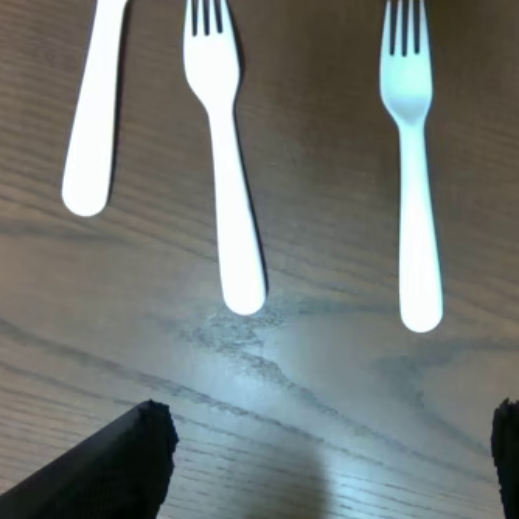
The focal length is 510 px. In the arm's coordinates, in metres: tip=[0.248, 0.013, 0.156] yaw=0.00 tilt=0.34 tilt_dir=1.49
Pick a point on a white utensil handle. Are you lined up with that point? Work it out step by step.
White utensil handle: pixel (420, 247)
Spot straight below the gripper: (318, 279)
Offset right in the image ≈ 0.052 m
Offset up in the image ≈ 0.017 m
Image right, in the arm's axes = (cos(yaw), sin(yaw)) = (cos(0.00), sin(0.00)) = (1.000, 0.000)
Image up, in the arm's axes = (-sin(yaw), cos(yaw)) = (0.000, 1.000)
Move = offset right × image right + offset up × image up = 0.052 × (1.000, 0.000) + 0.017 × (0.000, 1.000) = (0.052, 0.017) m
New position = tip + move = (0.248, 0.013) + (0.052, 0.017) = (0.300, 0.030) m
Length of the move = √(0.052² + 0.017²) = 0.055 m
Lined up (within 0.02 m)? 0.055 ≥ 0.02, so no
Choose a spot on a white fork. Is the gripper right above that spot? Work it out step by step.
White fork: pixel (406, 61)
Spot straight below the gripper: (318, 279)
Offset right in the image ≈ 0.042 m
Offset up in the image ≈ 0.108 m
Image right, in the arm's axes = (cos(yaw), sin(yaw)) = (cos(0.00), sin(0.00)) = (1.000, 0.000)
Image up, in the arm's axes = (-sin(yaw), cos(yaw)) = (0.000, 1.000)
Move = offset right × image right + offset up × image up = 0.042 × (1.000, 0.000) + 0.108 × (0.000, 1.000) = (0.042, 0.108) m
New position = tip + move = (0.248, 0.013) + (0.042, 0.108) = (0.290, 0.121) m
Length of the move = √(0.042² + 0.108²) = 0.116 m
Lined up (within 0.02 m)? 0.116 ≥ 0.02, so no
